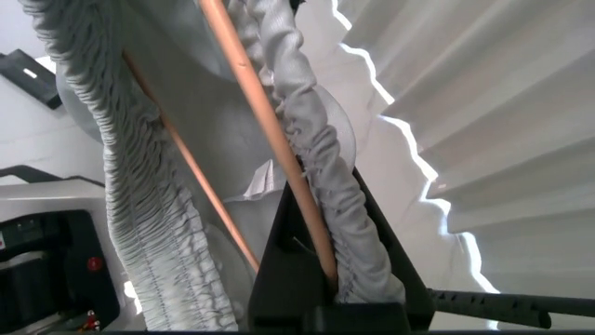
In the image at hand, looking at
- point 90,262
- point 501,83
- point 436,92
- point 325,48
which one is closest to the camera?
point 90,262

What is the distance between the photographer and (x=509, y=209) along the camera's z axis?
3.430ft

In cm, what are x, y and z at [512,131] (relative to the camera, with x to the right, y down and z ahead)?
(70.9, -12.1, 97.1)

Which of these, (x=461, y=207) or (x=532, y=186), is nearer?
(x=532, y=186)

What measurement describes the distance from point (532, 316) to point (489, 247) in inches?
35.55

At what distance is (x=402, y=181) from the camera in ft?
4.307

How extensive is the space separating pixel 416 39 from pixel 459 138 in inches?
16.64

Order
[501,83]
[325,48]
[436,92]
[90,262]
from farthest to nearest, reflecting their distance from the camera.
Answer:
1. [325,48]
2. [436,92]
3. [501,83]
4. [90,262]

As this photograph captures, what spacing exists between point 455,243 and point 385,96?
725 mm

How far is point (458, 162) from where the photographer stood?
1189 mm

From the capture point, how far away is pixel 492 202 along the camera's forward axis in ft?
3.598

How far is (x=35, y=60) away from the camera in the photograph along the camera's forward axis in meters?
0.982

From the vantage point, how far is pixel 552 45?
810 millimetres

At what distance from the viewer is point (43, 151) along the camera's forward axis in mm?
918

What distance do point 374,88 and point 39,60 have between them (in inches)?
51.59

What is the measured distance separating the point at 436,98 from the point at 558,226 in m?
0.594

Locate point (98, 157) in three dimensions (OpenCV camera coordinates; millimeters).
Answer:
(-648, -36, 976)

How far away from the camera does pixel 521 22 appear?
855mm

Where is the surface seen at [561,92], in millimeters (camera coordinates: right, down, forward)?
(738, -211, 822)

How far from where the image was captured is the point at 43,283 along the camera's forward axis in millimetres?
692

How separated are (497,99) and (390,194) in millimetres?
523

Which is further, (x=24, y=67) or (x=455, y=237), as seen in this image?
(x=455, y=237)

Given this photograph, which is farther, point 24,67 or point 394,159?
point 394,159
